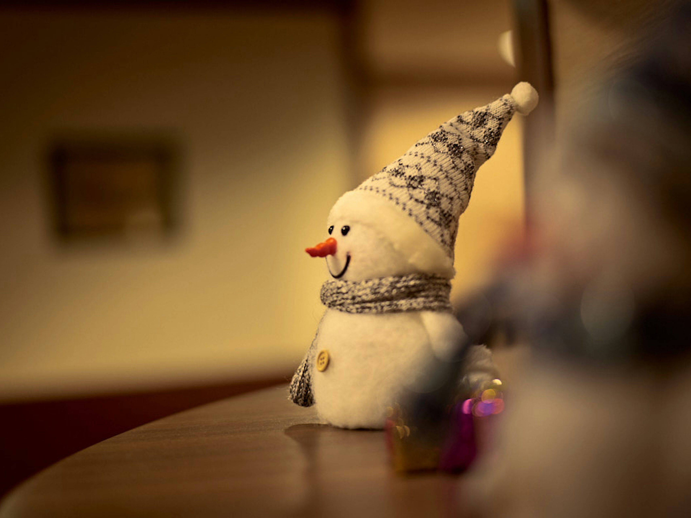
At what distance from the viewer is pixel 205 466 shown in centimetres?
44

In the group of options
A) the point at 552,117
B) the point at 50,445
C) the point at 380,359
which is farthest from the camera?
the point at 50,445

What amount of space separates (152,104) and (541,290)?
3107 mm

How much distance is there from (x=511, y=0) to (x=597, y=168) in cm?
52

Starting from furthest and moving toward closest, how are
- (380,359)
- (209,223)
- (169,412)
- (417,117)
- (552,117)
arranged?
1. (209,223)
2. (417,117)
3. (169,412)
4. (552,117)
5. (380,359)

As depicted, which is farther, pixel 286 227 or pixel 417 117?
pixel 286 227

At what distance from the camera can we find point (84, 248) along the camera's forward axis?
303 centimetres

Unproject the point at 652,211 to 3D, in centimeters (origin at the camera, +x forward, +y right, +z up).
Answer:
(26, 13, 2)

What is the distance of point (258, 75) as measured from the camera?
3.20 meters

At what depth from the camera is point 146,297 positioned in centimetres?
307

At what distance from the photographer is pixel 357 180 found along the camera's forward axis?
2949mm

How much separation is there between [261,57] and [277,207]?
766 mm

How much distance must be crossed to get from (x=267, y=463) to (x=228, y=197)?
280 cm

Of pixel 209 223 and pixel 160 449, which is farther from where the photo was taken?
pixel 209 223

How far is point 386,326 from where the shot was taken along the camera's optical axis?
51 centimetres

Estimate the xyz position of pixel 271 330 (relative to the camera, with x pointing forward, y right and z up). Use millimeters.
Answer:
(3194, -373, -361)

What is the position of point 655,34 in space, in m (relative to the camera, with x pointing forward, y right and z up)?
(0.39, 0.19, 0.14)

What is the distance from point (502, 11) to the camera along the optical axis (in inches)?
91.3

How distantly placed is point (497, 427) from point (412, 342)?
0.17 meters

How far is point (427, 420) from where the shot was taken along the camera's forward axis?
16.0 inches

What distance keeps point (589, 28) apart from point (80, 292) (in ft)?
9.40

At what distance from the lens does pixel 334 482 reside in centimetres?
40

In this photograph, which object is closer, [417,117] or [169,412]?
[169,412]
